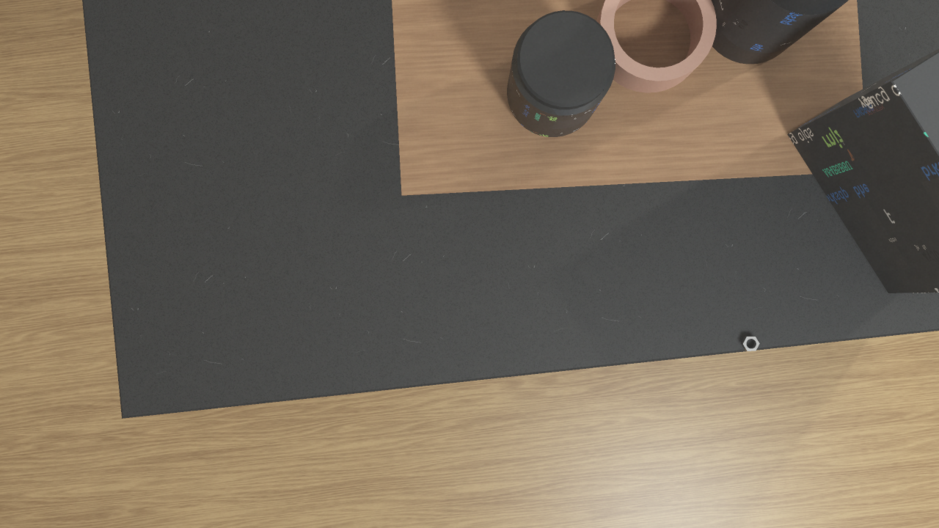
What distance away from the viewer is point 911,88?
0.665m

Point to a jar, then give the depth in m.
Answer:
[560,72], 0.754 m

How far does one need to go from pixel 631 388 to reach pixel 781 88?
96.0 centimetres

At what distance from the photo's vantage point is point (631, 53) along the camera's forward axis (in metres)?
0.886

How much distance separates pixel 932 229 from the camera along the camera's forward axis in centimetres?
73.3

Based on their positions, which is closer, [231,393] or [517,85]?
[517,85]

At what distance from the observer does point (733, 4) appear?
793mm

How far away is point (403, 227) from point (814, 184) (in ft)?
1.214

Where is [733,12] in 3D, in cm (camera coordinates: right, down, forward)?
(21.4, -20.4, 80.0)

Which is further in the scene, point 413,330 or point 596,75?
point 413,330

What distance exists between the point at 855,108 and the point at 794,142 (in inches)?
5.64

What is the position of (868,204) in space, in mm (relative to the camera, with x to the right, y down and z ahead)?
(327, -49, 810)

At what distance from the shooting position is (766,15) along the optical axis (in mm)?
756

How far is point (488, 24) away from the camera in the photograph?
0.887 m

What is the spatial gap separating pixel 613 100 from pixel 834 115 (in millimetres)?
195

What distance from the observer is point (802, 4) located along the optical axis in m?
0.711

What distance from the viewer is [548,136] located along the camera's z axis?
0.876m
